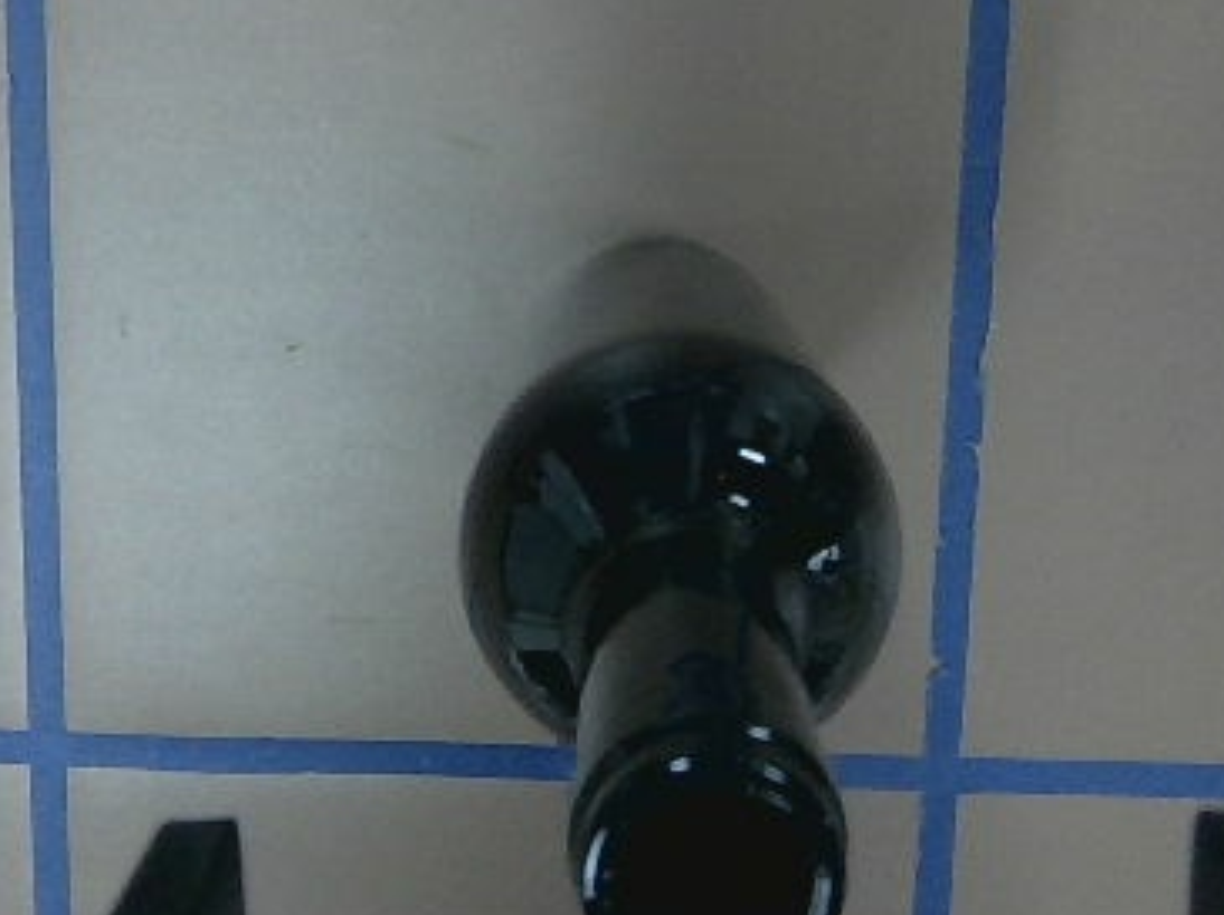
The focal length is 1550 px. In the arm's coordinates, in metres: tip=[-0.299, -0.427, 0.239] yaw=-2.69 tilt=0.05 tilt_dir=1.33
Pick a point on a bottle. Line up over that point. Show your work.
Bottle: pixel (679, 507)
Where the gripper would land: (705, 849)
Gap right in the picture ~ -0.001 m
Gap up in the picture ~ 0.016 m
Picture right, in the arm's axes = (cos(yaw), sin(yaw)) = (cos(-2.69), sin(-2.69)) = (-0.900, -0.436)
Picture up, in the arm's axes = (-sin(yaw), cos(yaw)) = (0.436, -0.900)
Move = gap right * picture right + gap up * picture up = -0.001 * (-0.900, -0.436) + 0.016 * (0.436, -0.900) = (0.008, -0.014) m
Target = tip + move = (-0.299, -0.427) + (0.008, -0.014) = (-0.291, -0.441) m
Distance to move = sqrt(0.008**2 + (-0.014)**2) = 0.016 m
Already lined up (within 0.02 m)? 0.016 < 0.02, so yes
